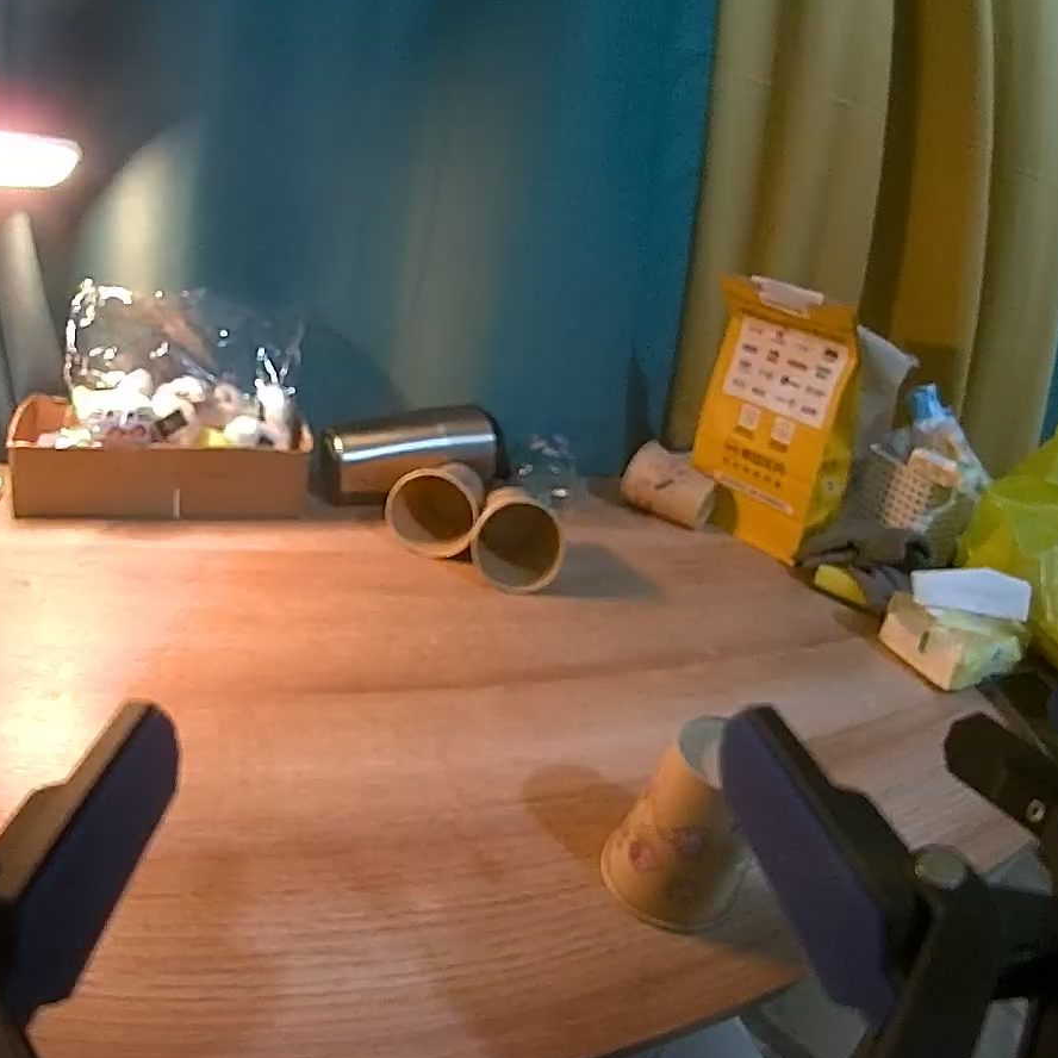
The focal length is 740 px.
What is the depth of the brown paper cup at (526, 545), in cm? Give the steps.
Real span ≈ 7.3 cm
Edges: (476, 524), (563, 560)
Apparent span = √((563 - 476)² + (560 - 524)²) = 94 px
Depth = focal length · real span / apparent span = 740 · 7.3 / 94 = 57.5 cm
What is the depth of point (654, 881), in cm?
28.6
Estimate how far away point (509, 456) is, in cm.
72.7
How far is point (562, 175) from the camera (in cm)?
65.9
